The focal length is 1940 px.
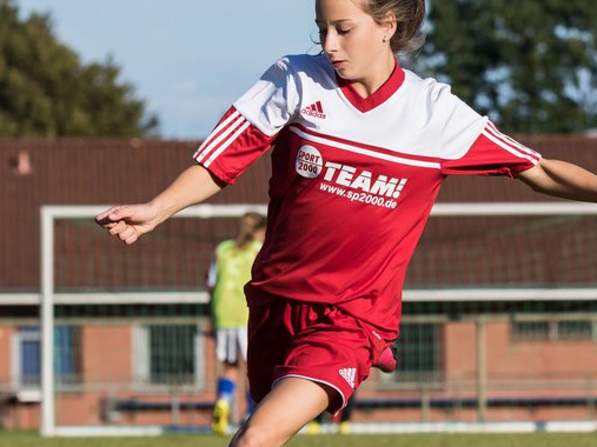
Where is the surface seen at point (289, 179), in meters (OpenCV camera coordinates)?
(-0.03, -0.13, 5.89)

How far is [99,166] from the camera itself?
42.0 m

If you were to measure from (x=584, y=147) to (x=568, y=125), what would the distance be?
1858cm

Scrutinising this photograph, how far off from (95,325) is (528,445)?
7.86m

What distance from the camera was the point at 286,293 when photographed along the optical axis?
587cm

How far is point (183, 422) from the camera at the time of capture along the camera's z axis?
85.3 feet

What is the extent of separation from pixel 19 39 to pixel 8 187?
1921 centimetres

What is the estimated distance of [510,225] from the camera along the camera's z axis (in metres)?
24.9

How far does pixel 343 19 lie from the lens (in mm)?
5715

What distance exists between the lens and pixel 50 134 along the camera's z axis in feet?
191

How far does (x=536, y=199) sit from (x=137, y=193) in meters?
9.45

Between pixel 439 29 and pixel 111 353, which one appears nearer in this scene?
pixel 111 353

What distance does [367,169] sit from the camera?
5850 millimetres

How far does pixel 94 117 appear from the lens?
5992 cm

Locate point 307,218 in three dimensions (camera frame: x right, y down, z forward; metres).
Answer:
(0.03, -0.02, 5.84)

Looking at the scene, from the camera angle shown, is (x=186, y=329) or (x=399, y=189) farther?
(x=186, y=329)

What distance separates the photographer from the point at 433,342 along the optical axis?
2551 centimetres

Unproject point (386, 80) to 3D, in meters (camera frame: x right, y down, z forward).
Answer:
(0.27, -0.44, 5.98)

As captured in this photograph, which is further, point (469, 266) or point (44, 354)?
point (469, 266)

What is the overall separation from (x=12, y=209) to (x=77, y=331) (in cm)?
1805

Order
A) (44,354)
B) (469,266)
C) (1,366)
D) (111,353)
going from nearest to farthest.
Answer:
(44,354) → (111,353) → (469,266) → (1,366)

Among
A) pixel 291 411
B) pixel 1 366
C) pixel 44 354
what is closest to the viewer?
pixel 291 411

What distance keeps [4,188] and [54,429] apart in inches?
899
